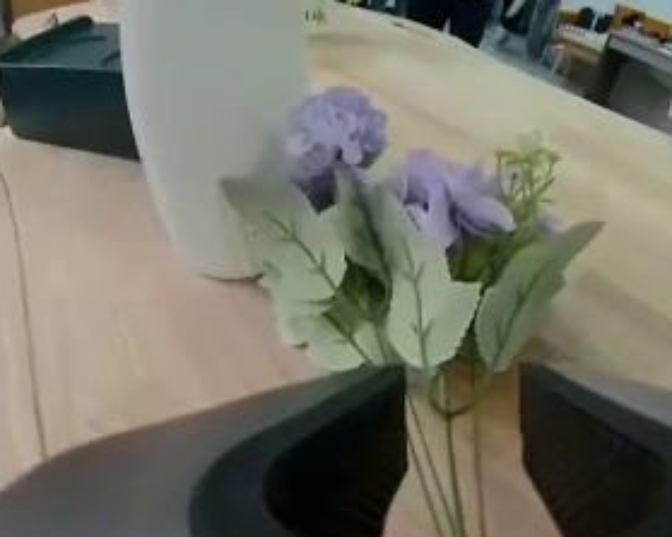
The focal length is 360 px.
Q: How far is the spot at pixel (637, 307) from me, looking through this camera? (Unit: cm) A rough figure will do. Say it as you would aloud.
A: nineteen centimetres
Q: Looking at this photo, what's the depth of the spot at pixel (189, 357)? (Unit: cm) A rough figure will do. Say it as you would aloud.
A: eighteen centimetres
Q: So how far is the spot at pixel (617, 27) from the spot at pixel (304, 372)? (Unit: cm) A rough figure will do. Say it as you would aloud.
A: four hundred eighty-four centimetres
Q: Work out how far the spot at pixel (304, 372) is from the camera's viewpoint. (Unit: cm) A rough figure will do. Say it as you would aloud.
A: eighteen centimetres
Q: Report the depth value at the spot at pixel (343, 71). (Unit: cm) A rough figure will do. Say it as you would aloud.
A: forty-three centimetres
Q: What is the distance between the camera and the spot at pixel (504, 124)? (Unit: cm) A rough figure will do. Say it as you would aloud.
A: thirty-five centimetres
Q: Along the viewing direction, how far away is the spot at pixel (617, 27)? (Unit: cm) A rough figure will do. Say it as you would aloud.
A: two hundred sixty-eight centimetres
